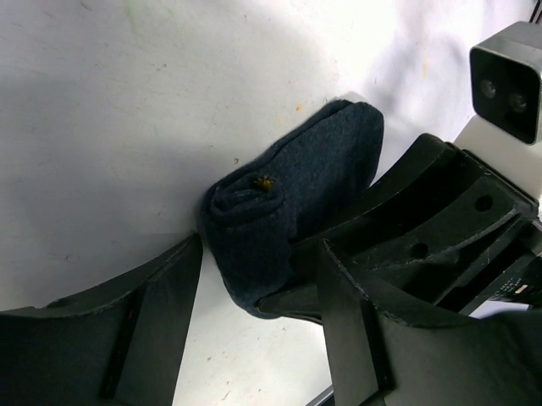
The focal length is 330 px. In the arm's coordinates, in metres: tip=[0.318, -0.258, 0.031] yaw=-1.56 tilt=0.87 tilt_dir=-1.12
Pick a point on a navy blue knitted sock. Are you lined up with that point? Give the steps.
Navy blue knitted sock: at (277, 199)
Spot straight below the gripper: (252, 242)
Offset right in the image: about 0.018 m
Offset up in the image: about 0.014 m
Image right, in the arm's axes = (cos(yaw), sin(yaw)) = (cos(-1.56), sin(-1.56)) = (0.011, -1.000)
Image up, in the arm's axes = (-sin(yaw), cos(yaw)) = (1.000, 0.011)
Move = offset right * image right + offset up * image up = 0.018 * (0.011, -1.000) + 0.014 * (1.000, 0.011) = (0.014, -0.018) m
Goal = tip + move = (0.318, -0.258) + (0.014, -0.018) = (0.332, -0.276) m
Distance to move = sqrt(0.014^2 + (-0.018)^2) = 0.023 m
Lined up (within 0.02 m)? 0.023 >= 0.02, so no
